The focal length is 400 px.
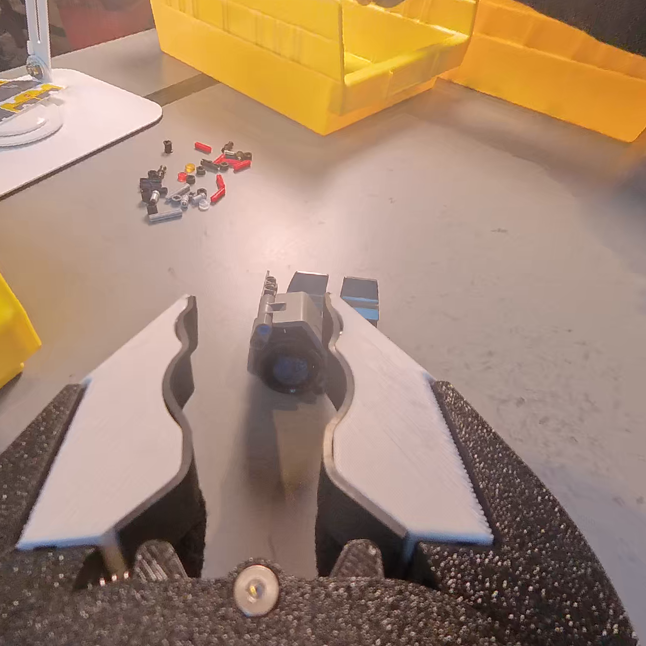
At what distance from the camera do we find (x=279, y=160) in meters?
0.35

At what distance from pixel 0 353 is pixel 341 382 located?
0.473ft

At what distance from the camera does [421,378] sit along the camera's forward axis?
100 mm

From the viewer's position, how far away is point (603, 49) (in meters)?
0.41

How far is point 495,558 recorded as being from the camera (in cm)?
6.3

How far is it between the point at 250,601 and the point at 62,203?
31.2 cm

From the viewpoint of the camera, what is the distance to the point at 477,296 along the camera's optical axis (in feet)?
0.90

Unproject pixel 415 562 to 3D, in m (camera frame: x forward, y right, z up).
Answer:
(0.065, 0.014, -0.039)

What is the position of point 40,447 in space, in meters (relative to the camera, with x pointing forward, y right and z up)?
(0.069, -0.055, -0.024)

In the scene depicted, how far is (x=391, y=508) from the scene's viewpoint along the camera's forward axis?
6.8cm

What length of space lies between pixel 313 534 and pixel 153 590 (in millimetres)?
128

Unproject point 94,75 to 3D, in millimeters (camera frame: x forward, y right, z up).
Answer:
(407, -248, 266)

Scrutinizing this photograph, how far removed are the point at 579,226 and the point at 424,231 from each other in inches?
4.91

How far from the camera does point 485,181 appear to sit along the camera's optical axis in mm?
367

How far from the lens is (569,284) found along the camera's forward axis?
0.963 feet

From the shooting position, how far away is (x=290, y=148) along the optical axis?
0.36m

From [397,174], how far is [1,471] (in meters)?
0.35

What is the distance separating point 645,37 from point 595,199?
110 millimetres
